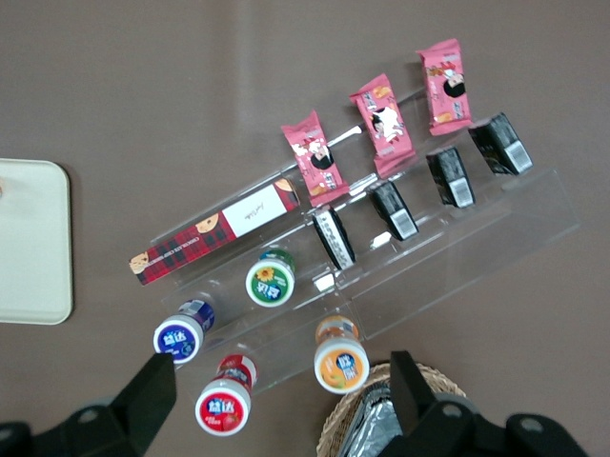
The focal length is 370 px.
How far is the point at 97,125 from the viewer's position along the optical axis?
1.860 ft

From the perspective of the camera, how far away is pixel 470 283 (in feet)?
1.912

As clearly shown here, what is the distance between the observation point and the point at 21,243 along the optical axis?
0.590 meters

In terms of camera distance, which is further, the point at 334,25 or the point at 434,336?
the point at 434,336

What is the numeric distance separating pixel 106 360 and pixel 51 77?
46.2 centimetres

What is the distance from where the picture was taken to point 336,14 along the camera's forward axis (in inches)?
21.30

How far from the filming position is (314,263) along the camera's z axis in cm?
56.6

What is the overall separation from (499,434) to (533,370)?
628 mm

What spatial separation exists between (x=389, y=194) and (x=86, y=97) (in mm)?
486

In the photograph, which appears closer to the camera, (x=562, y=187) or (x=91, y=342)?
(x=562, y=187)

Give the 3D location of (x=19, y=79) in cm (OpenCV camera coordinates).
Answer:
(-44.6, -23.1, 56.0)

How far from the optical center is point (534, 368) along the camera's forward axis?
60.1 cm

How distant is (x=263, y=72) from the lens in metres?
0.553

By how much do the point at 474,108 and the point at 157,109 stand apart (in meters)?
0.484

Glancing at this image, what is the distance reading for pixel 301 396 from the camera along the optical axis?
61.5cm

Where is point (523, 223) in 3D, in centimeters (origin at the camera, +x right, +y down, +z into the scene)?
(33.7, -0.9, 57.3)

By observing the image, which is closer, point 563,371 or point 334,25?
point 334,25
